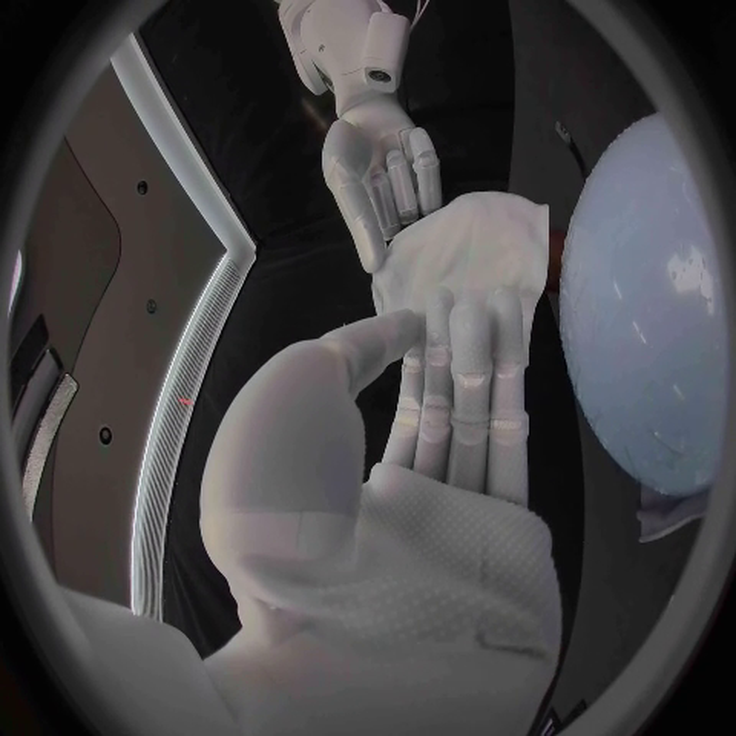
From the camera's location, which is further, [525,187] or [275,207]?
[275,207]

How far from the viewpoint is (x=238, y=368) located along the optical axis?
0.945 m

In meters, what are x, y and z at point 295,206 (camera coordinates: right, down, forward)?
(-0.454, -0.782, 1.054)

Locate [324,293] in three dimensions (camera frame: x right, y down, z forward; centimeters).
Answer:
(-21.2, -27.5, 90.6)

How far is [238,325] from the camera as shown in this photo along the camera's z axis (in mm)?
1075

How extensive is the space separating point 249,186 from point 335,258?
732 mm

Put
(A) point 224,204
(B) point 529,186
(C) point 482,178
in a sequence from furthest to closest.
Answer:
(A) point 224,204, (C) point 482,178, (B) point 529,186

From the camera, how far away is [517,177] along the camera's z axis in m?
0.364

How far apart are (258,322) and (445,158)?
3.662 feet

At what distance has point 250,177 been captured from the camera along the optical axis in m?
0.916

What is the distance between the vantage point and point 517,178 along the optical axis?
366mm

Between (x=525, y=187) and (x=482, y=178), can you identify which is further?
(x=482, y=178)

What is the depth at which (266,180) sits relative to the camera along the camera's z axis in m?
0.932

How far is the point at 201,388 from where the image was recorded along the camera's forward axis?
3.259 feet

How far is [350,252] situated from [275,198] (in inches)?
24.17

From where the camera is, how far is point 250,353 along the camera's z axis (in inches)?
37.30

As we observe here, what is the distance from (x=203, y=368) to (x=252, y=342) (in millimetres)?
403
